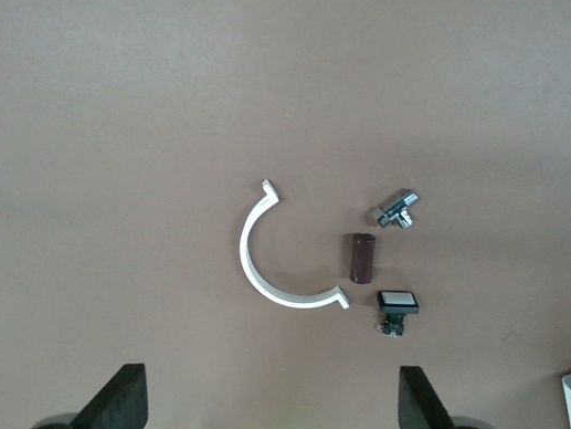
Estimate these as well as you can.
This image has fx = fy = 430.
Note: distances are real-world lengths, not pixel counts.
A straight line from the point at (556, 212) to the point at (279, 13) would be 43.1cm long.
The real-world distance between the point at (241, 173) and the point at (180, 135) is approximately 8.7cm.
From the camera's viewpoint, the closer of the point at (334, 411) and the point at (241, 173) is the point at (241, 173).
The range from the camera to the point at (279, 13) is 49.3cm.
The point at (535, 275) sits 57.4cm from the camera.
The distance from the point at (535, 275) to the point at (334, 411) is 35.3cm.
